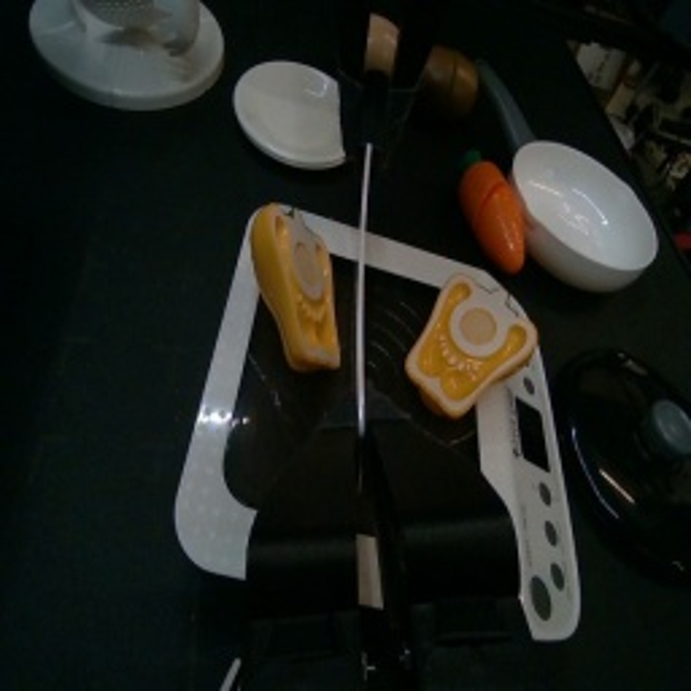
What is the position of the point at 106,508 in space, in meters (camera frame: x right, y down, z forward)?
(-0.111, 0.055, 0.193)

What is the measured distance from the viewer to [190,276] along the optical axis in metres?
0.259

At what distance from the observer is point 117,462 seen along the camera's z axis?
203mm

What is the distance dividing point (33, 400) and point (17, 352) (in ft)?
0.079

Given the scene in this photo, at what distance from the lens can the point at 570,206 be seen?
1.261 ft

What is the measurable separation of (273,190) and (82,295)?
0.137 metres

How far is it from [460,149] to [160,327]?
29.5 cm

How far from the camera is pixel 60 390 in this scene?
0.698ft

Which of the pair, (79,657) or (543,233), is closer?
(79,657)

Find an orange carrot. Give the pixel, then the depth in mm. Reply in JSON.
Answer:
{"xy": [489, 206], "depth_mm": 327}

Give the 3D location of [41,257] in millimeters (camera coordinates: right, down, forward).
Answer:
(-176, -39, 242)

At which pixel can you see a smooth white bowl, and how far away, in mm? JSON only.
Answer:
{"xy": [587, 217], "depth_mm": 381}

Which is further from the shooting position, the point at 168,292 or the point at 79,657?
the point at 168,292

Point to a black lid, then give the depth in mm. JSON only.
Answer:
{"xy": [635, 433], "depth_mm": 263}

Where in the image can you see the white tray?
[211, 446]

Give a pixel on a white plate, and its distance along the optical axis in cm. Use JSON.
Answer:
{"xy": [287, 109], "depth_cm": 34.7}

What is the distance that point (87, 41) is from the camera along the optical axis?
12.58 inches

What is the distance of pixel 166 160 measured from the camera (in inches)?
11.73

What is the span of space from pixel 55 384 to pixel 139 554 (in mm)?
83

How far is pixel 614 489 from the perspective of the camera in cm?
24.1

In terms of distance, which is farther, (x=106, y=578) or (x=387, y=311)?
(x=387, y=311)

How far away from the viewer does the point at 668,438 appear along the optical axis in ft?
0.816
